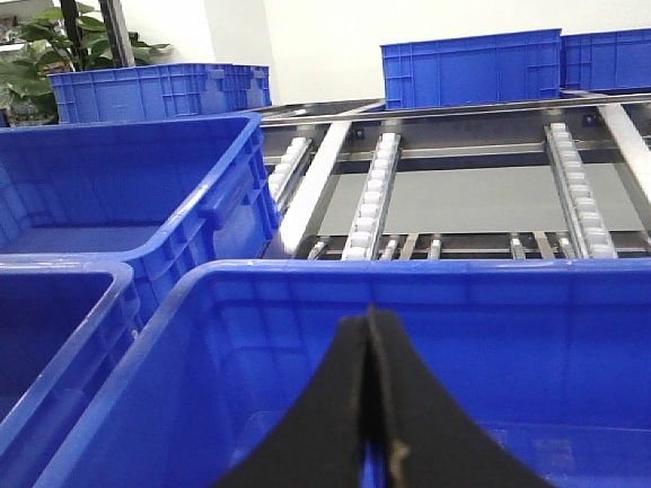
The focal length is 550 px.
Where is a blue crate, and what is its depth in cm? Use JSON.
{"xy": [500, 68], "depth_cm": 139.2}
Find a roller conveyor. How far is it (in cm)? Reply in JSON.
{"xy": [635, 133], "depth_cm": 89.9}
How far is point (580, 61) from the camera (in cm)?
169.1
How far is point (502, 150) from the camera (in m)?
1.06
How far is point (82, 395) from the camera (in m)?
0.37
